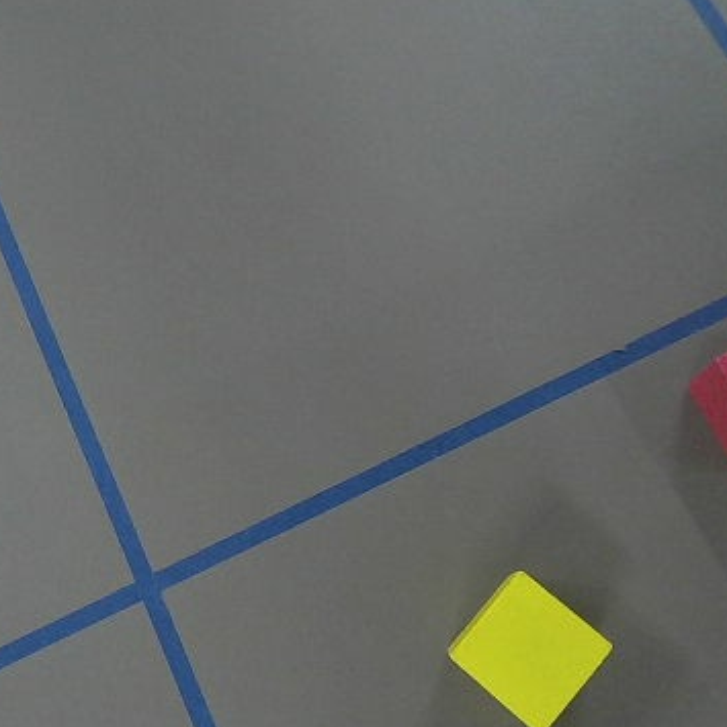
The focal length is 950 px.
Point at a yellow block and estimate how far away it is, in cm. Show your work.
Position in the image: (527, 648)
Opposite edges: (481, 610), (577, 691)
Span in pixels = √((577 − 481)² + (691 − 610)²) = 126 px
Real span ≈ 5.1 cm
Distance = focal length × real span / span in pixels = 950 × 5.1 / 126 = 38.5 cm
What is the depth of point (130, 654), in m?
0.476
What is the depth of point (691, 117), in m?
0.504
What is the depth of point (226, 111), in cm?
53.8
